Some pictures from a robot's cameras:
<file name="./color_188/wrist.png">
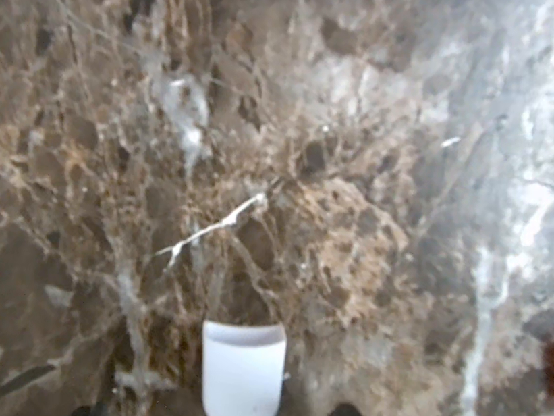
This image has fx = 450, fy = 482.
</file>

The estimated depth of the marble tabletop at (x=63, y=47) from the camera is 0.085 m.
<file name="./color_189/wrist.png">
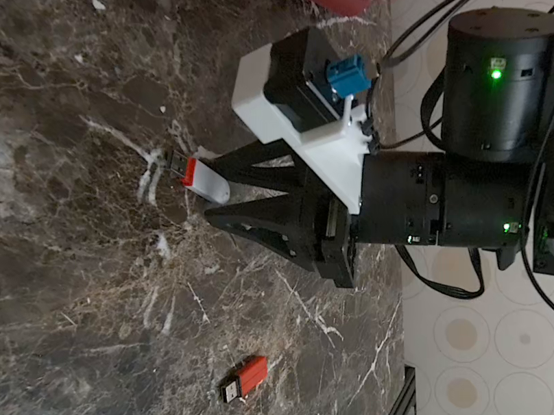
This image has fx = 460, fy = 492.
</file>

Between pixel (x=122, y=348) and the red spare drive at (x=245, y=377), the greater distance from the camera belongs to the red spare drive at (x=245, y=377).
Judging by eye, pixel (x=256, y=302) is 0.380 m from the camera.
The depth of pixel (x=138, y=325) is 0.279 m.
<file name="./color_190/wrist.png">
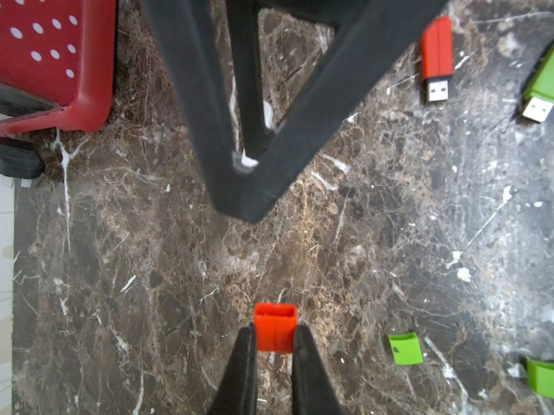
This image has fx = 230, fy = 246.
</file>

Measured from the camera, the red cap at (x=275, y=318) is 0.090 m away.
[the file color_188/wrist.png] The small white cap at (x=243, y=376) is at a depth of 0.098 m.
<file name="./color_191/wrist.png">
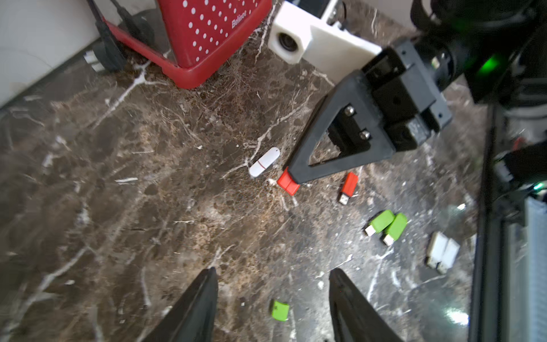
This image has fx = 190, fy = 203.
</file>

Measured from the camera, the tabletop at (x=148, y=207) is 0.255 m away.
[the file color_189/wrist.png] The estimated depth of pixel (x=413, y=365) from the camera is 0.830 m.
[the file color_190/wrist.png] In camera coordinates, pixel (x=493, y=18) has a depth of 0.160 m.
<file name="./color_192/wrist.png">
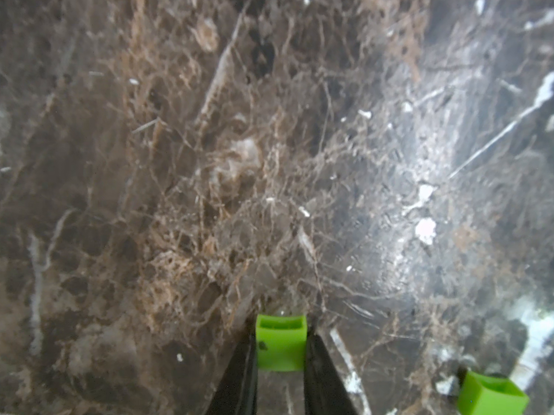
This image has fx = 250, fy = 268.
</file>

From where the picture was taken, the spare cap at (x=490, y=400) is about 0.091 m away.
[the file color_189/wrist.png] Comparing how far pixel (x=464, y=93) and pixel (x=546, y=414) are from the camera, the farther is pixel (x=546, y=414).
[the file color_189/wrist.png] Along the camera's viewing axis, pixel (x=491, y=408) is 0.760 m out.
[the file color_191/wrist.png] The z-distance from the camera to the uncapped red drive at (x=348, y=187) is 0.304 m.
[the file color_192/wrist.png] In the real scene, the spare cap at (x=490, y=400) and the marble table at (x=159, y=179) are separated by 0.144 m, point to point.
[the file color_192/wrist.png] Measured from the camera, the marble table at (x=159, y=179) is 0.088 m away.
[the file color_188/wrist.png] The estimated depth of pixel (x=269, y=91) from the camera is 0.092 m.
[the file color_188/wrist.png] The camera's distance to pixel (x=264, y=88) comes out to 0.092 m.
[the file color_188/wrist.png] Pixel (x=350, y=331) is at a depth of 0.107 m.
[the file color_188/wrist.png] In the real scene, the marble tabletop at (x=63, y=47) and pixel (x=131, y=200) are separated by 0.032 m, point to point.
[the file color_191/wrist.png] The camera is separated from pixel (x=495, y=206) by 0.342 m.
